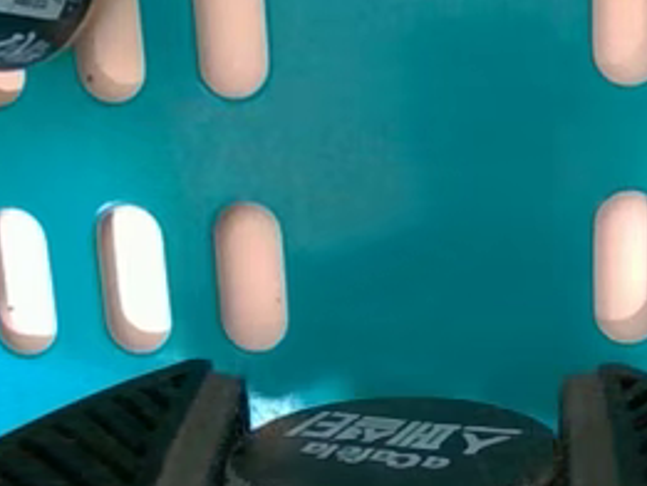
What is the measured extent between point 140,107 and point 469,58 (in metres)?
0.048

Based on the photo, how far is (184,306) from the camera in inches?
5.88

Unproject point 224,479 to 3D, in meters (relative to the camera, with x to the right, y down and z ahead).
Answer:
(-0.011, 0.026, 0.108)

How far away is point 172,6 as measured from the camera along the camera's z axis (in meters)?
0.143

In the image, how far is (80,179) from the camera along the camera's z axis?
0.149m

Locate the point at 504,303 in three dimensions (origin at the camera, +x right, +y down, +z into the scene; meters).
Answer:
(0.027, 0.009, 0.140)

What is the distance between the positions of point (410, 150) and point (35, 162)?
5.5cm

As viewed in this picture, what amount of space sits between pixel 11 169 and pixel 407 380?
0.066m

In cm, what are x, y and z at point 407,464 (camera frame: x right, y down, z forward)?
(0.9, 2.5, 10.6)

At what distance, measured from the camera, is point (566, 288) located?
0.138m

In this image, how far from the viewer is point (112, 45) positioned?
145 millimetres

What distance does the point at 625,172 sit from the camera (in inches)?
5.28

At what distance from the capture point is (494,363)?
0.142 meters

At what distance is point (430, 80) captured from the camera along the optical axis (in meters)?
0.138

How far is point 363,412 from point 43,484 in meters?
0.039

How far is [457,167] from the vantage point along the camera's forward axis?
13.9cm

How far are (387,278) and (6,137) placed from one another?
0.059 metres

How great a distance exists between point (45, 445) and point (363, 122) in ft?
0.202
